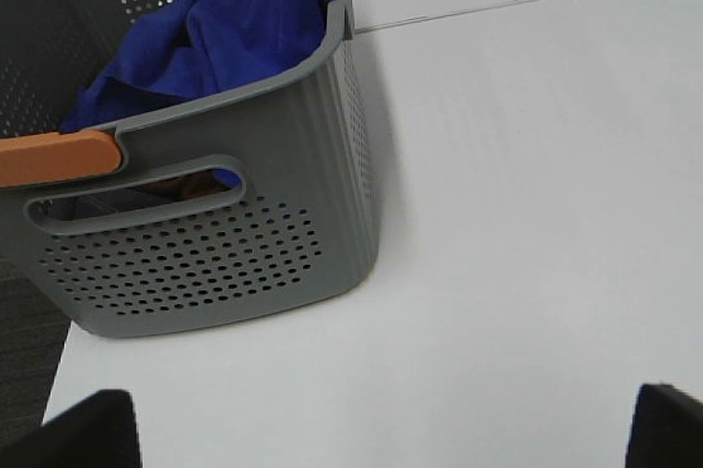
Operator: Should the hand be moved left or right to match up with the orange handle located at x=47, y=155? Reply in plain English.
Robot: That's left.
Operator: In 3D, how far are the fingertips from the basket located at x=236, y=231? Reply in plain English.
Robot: The gap is 281 millimeters.
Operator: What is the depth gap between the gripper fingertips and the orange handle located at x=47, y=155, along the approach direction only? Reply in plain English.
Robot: The orange handle located at x=47, y=155: 208 millimeters.
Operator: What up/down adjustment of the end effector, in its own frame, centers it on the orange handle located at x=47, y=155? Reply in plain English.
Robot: Just 14 millimeters up.
